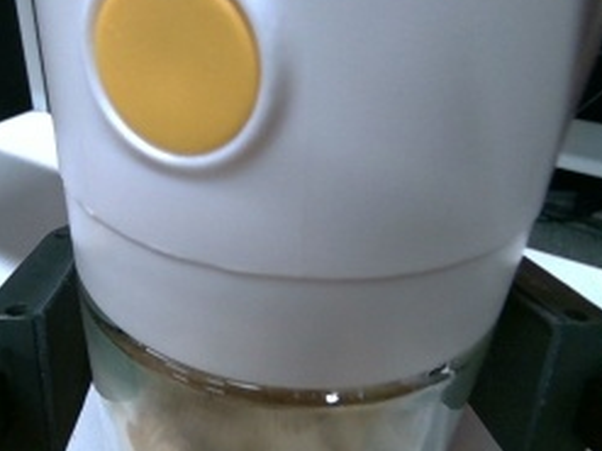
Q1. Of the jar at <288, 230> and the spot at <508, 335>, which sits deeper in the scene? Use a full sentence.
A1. In terms of distance to the camera, between the jar at <288, 230> and the spot at <508, 335> the larger belongs to the spot at <508, 335>.

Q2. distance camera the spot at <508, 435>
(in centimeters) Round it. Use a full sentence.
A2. From where the picture was taken, the spot at <508, 435> is about 8 cm away.

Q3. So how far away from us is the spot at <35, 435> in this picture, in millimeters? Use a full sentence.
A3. From the viewpoint of this photo, the spot at <35, 435> is 67 mm away.

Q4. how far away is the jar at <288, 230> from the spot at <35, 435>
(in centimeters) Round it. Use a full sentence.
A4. The Euclidean distance from the spot at <35, 435> to the jar at <288, 230> measures 5 cm.

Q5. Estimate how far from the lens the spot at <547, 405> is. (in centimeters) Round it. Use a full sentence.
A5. From where the picture was taken, the spot at <547, 405> is about 8 cm away.

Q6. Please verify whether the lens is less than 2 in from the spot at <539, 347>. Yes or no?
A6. No

